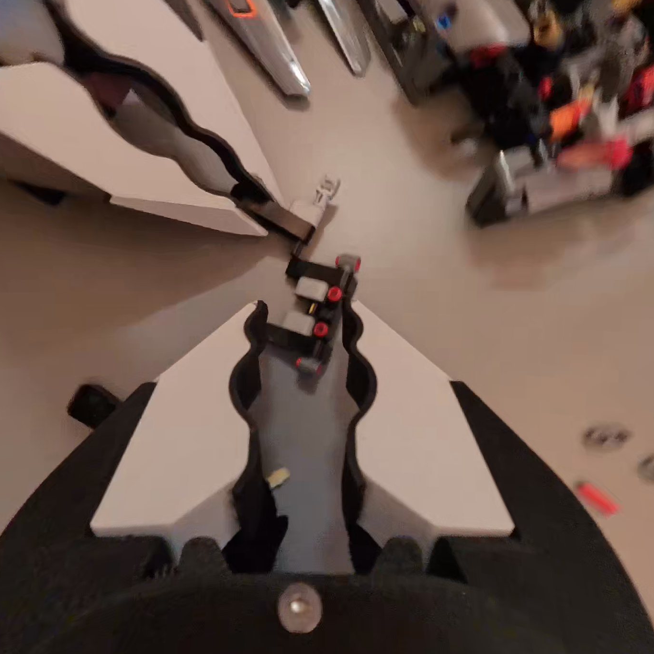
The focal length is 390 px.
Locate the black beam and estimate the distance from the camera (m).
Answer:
(290, 224), 0.170 m

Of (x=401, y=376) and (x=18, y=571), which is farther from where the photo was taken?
(x=401, y=376)

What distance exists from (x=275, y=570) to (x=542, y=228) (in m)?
0.193

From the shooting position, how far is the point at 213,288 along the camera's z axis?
7.07 inches

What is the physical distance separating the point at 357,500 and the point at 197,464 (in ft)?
0.103

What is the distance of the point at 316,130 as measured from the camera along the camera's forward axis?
0.193 meters

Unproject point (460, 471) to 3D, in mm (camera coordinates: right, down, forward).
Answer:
(24, 27, 73)

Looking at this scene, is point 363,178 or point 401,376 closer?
point 401,376

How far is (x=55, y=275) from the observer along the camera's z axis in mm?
180

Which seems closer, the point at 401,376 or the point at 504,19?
the point at 401,376

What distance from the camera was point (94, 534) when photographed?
58 mm

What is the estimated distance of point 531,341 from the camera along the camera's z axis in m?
0.177

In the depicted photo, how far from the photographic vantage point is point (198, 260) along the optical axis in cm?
18.2

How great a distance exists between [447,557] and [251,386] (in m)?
0.062

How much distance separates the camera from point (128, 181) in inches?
5.19

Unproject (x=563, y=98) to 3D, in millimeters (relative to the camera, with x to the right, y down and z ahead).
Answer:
(98, -96, 173)

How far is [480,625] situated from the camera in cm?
4.8

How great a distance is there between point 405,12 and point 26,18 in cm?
15.1
